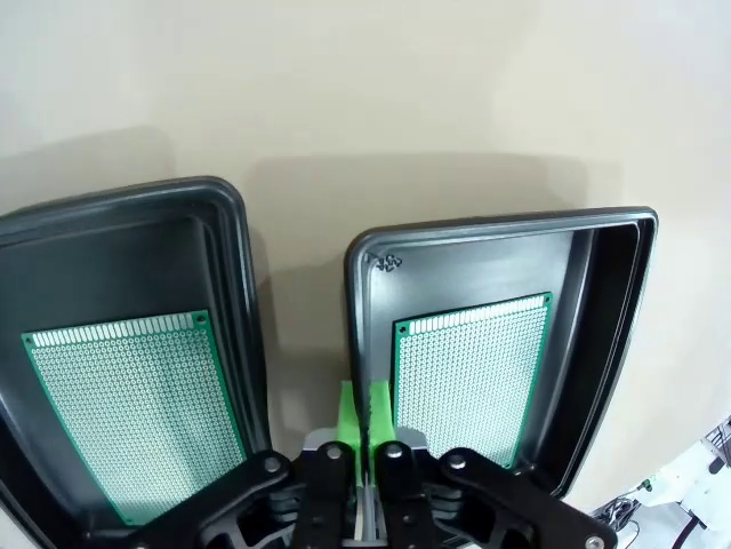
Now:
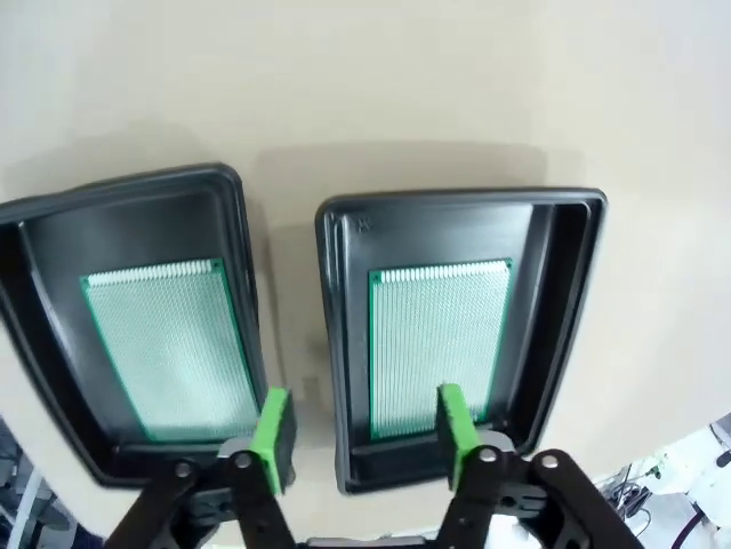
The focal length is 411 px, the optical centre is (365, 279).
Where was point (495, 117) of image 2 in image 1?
[539, 129]
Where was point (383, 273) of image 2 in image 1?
[412, 323]
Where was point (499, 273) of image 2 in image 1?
[537, 310]
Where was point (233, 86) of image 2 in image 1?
[226, 77]
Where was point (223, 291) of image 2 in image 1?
[209, 352]
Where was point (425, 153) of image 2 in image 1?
[464, 171]
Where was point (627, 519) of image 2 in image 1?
[620, 538]
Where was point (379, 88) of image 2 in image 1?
[414, 88]
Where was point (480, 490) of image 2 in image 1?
on the gripper
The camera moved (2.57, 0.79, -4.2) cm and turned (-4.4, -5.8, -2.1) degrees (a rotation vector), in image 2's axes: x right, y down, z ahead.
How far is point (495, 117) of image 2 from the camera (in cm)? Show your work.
In image 1: (539, 129)
Lens distortion: too large to triangulate
Estimated depth ≈ 17.7 cm
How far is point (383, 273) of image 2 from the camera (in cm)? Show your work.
In image 1: (412, 323)
Lens distortion: small
Without the rotation = (412, 323) rotated by (4.4, 5.8, 2.1) degrees = (453, 294)
Parallax in x = 453 - 383 = 70 px
Pixels from centre = 453 - 365 = 88 px
Depth = (focal length · move right - pixels from centre · move ahead) / parallax = (411 · 2.57 - 88 · (-4.2)) / 70 = (1056.27 - (-369.6)) / 70 = 1425.87 / 70 = 20.4 cm
